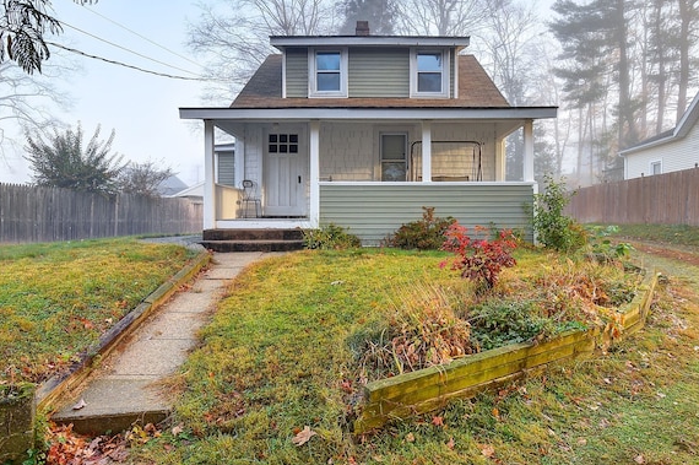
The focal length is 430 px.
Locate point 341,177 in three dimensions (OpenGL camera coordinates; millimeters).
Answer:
(-201, 1440, -11102)

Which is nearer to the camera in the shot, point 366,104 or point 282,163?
point 366,104

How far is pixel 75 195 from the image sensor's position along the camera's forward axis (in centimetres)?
1359

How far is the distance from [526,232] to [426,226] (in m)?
2.28

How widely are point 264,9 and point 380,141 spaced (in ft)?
58.7

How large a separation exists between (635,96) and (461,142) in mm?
27457

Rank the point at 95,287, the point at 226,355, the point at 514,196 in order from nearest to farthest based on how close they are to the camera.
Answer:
the point at 226,355, the point at 95,287, the point at 514,196

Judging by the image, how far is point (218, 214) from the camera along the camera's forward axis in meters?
9.58

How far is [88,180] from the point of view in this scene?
1601cm

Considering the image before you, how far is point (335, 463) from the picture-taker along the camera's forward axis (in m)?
2.39

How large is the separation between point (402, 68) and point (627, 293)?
8606 millimetres

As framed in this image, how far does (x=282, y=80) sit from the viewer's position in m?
11.4

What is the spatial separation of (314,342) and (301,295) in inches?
52.8

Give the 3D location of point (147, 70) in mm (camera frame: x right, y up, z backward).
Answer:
(-7820, 6297, -16790)

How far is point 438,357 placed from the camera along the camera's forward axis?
2.92 metres

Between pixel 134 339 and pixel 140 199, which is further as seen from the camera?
pixel 140 199

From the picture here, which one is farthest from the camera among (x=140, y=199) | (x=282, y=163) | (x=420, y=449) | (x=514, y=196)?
(x=140, y=199)

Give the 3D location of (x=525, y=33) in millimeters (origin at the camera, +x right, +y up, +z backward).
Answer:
(12640, 14274, -29883)

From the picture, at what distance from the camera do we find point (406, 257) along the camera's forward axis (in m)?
7.17

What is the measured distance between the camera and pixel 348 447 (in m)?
2.49

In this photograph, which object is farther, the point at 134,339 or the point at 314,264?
the point at 314,264

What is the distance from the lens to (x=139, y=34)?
61.7 ft

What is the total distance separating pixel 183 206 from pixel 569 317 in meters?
18.9
